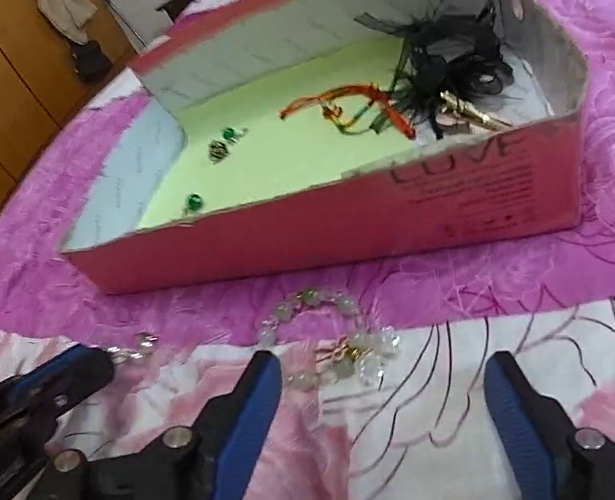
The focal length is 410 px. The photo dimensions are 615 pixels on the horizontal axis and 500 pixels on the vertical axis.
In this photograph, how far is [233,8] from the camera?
0.766 ft

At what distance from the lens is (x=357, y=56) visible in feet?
0.822

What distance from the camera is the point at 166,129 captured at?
0.317 meters

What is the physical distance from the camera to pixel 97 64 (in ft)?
6.081

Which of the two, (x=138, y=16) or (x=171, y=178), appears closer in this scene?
(x=171, y=178)

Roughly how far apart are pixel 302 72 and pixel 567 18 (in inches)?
7.47

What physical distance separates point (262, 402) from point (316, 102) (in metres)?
0.213

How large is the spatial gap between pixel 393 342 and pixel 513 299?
4.5 cm

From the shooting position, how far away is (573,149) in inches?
4.08

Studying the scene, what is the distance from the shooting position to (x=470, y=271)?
139 millimetres

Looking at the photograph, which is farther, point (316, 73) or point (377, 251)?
point (316, 73)

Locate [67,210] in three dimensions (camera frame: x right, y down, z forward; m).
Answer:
(-0.243, -0.039, 0.356)

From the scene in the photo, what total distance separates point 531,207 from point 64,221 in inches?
15.34

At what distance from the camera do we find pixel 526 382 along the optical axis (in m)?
0.086

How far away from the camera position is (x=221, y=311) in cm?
18.8

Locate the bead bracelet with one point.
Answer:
[332, 338]

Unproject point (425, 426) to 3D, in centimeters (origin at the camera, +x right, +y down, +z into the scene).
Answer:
(3.5, 5.6, 11.5)

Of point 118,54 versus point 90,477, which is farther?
point 118,54
